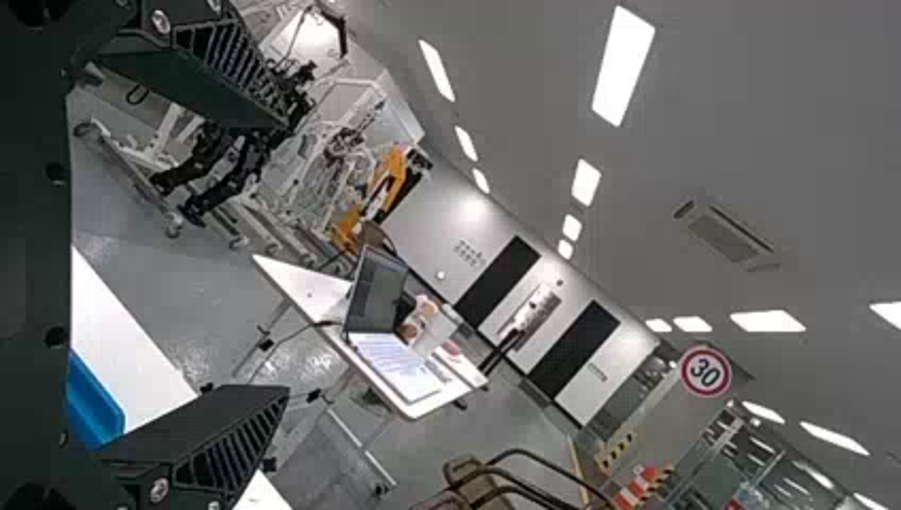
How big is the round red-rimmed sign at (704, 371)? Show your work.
True size ≈ 48.8 cm
Edges: (681, 371), (732, 371)
Size in the image = 732 − 681 = 51 px
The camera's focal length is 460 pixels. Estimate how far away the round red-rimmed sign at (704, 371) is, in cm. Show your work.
Depth = focal length × true size ÷ size in the image = 460 × 48.8 ÷ 51 = 440.2 cm
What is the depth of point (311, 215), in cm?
569.9
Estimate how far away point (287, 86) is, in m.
3.072
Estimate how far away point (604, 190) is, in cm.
508.8
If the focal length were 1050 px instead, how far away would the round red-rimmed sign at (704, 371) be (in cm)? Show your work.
Depth = focal length × true size ÷ size in the image = 1050 × 48.8 ÷ 51 = 1004.7 cm
